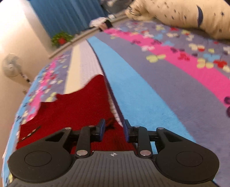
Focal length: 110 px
Input: What distance is there between the bed @ <165, 86> and point <143, 68>?
Output: roughly 12.3 cm
Input: Looking at this photo, what's the depth of the bed @ <165, 86>?
Output: roughly 26.5 cm
Input: the potted plant @ <61, 38> vs point <173, 119>, which is further away
Output: the potted plant @ <61, 38>
Input: Please report the distance between the lens and point <143, 45>.
Output: roughly 50.3 cm
Input: Estimate the distance from the camera to point <189, 113>.
Output: roughly 18.7 cm
Input: If I'm looking through this camera, how far away is point <143, 68>?
Output: roughly 35.9 cm
Input: I need the actual distance from the potted plant @ <61, 38> to point <56, 65>, not the on-screen one.
Output: roughly 113.7 cm
